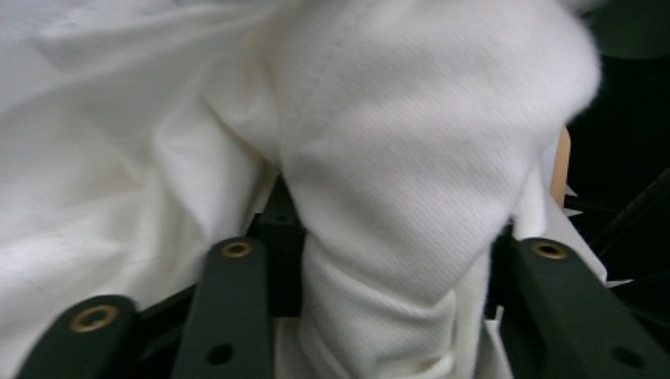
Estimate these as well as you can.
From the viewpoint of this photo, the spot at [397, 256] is 0.072 m away.
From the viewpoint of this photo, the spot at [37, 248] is 0.094 m away.
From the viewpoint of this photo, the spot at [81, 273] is 0.095 m away.
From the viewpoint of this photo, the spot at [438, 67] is 0.068 m away.
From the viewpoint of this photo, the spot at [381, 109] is 0.072 m away.
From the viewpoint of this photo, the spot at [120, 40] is 0.114 m away.
